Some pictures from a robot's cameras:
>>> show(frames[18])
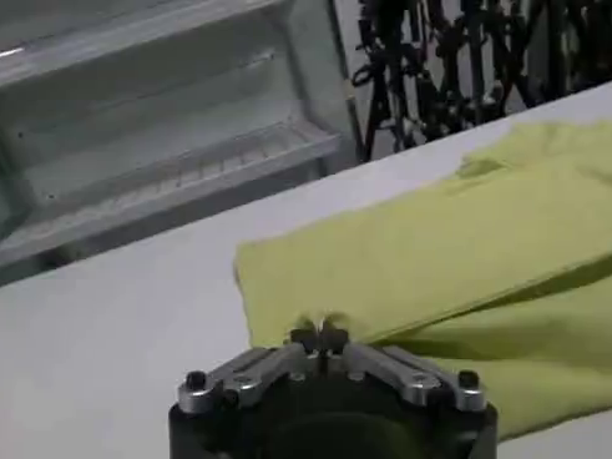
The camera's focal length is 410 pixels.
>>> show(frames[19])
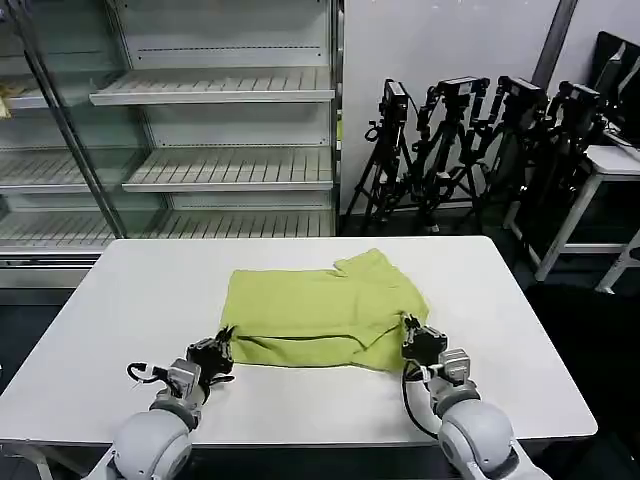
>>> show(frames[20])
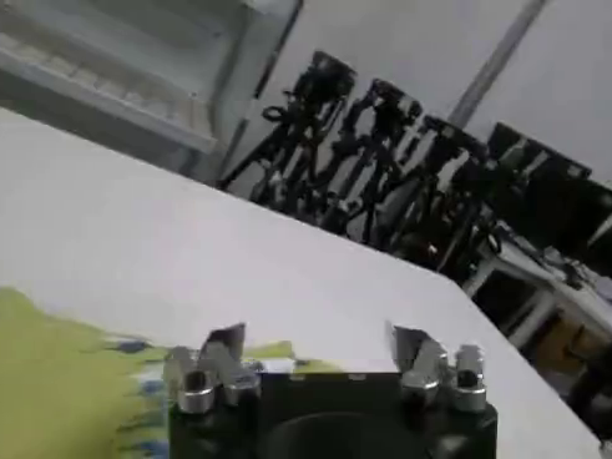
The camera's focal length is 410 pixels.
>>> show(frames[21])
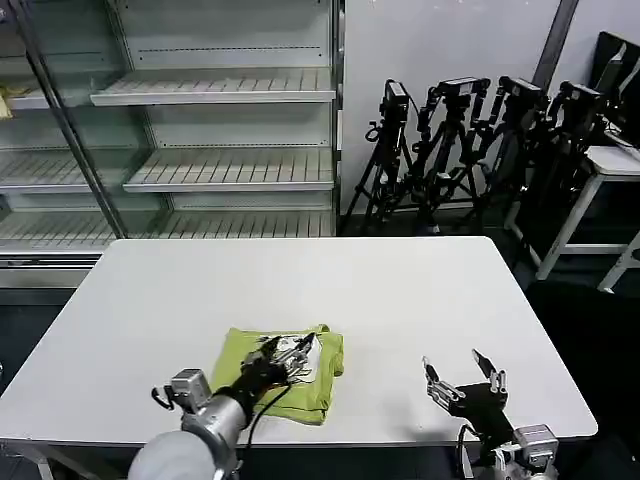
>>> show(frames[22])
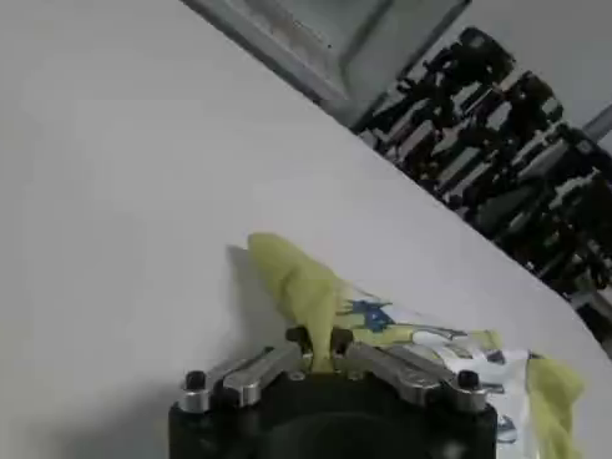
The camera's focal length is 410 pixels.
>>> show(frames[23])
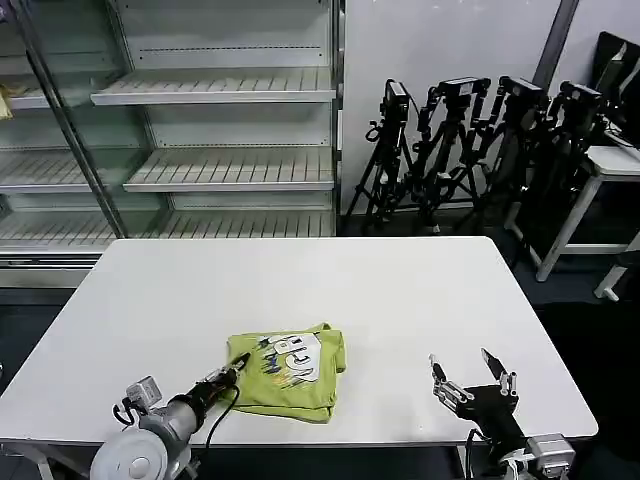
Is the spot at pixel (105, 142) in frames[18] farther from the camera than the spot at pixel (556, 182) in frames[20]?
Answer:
No.
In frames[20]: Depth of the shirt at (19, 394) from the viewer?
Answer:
8.9 inches.
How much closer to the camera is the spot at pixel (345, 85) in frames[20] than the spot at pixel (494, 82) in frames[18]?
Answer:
10.6 inches.
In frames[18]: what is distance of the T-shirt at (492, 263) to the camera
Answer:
12.0 inches.
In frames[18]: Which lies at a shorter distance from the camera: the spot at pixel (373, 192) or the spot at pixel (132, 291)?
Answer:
The spot at pixel (132, 291).
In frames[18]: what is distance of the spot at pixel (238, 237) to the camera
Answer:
18.8 inches.
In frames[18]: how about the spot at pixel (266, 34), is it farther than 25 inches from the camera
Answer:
Yes.
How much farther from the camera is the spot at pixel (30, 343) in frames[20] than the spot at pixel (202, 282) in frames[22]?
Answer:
1.7 inches.
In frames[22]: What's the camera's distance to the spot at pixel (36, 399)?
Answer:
5.1 inches.
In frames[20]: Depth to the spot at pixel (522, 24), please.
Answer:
70.7 inches.
